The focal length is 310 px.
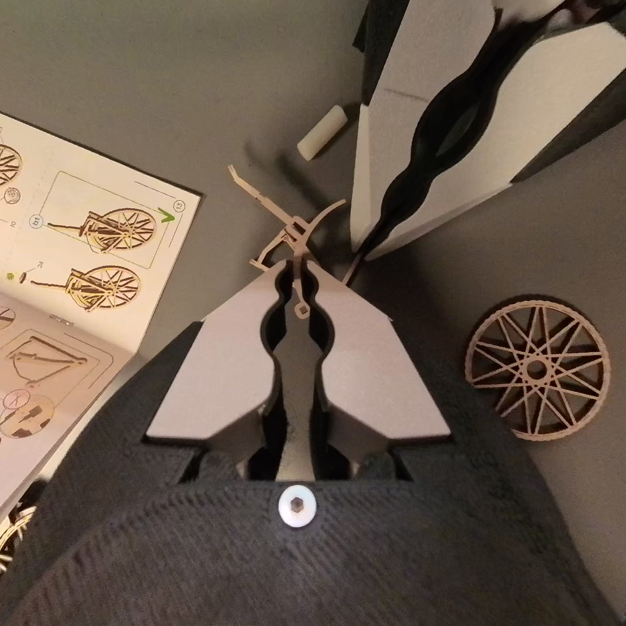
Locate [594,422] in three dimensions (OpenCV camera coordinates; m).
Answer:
(0.134, 0.051, 0.158)

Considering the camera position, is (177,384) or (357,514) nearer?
(357,514)

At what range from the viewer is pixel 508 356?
15.7 cm

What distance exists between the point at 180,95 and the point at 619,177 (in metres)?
0.223

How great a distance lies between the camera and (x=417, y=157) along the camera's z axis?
0.146 meters

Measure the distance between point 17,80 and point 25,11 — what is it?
3.8cm

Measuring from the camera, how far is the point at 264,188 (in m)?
0.154

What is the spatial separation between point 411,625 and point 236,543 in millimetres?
25

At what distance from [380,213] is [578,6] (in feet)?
0.256

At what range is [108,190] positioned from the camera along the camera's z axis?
0.154 m

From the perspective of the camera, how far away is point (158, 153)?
0.503 feet

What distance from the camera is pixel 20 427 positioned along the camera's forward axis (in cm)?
12.5

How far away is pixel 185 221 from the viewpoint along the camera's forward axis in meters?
0.154

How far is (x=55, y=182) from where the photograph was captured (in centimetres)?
15.3

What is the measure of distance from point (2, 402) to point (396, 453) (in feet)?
0.526

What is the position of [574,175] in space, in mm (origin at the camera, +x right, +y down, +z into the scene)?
(127, -69, 153)

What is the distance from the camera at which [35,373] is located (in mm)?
137

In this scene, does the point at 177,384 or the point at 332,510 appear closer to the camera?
the point at 332,510

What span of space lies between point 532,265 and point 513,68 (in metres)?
0.095

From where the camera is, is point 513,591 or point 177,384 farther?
point 177,384

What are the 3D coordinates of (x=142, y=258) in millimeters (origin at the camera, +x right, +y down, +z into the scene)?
(-89, -29, 156)
